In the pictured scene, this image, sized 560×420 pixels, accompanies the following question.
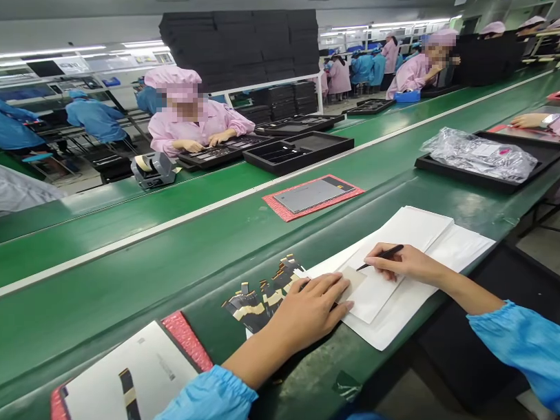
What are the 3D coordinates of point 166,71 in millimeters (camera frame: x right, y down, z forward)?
(-456, -752, 929)

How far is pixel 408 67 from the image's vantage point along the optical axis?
158.0 cm

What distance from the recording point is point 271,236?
1.836ft

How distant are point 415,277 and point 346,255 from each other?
0.15 metres

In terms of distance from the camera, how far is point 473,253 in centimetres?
40.6

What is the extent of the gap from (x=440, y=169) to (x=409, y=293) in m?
0.58

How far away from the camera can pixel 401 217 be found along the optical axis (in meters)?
0.51

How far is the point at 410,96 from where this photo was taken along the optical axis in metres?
1.46

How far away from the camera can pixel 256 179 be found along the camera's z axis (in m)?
0.95

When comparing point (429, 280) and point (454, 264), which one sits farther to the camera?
point (454, 264)

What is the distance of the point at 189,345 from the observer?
371mm

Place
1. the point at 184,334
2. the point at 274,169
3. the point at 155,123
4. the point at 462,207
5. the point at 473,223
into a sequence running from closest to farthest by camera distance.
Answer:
1. the point at 184,334
2. the point at 473,223
3. the point at 462,207
4. the point at 274,169
5. the point at 155,123

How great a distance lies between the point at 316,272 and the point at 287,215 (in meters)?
0.25

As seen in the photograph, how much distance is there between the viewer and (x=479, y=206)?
0.51 meters

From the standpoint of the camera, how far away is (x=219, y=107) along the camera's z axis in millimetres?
1199

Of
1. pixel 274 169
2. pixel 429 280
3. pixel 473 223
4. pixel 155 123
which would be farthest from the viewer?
pixel 155 123

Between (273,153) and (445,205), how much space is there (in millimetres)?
711

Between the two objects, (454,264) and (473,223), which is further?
(473,223)

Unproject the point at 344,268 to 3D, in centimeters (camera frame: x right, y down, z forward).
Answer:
(13.0, 15.6, 41.8)

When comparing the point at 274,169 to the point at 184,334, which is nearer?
the point at 184,334

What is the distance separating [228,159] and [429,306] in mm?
1001

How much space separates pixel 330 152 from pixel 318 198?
38.4 cm

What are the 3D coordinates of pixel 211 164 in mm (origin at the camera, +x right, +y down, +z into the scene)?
(-306, -273, 1013)
